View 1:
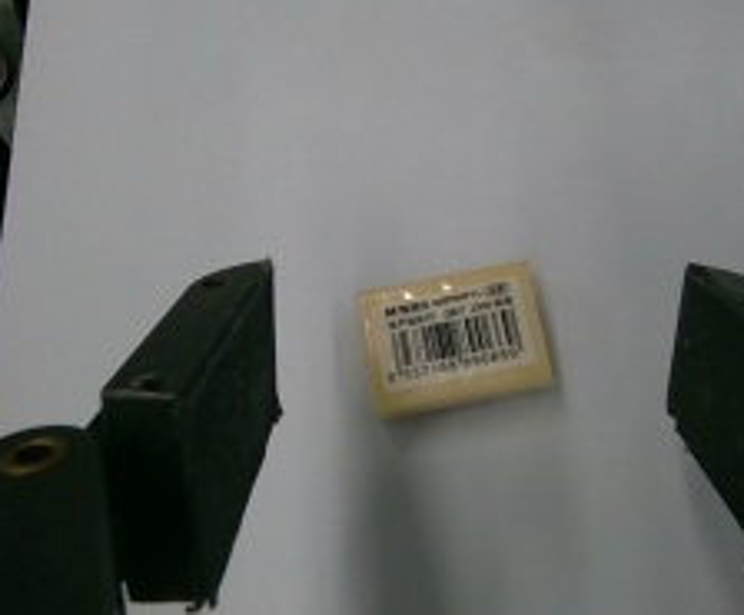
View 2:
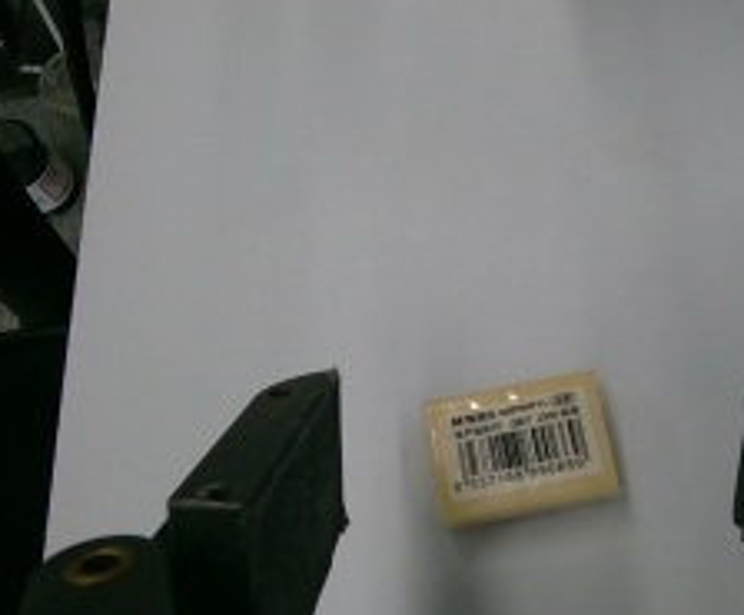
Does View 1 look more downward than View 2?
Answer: yes
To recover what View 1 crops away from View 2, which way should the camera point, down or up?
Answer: up
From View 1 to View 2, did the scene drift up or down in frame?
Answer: down
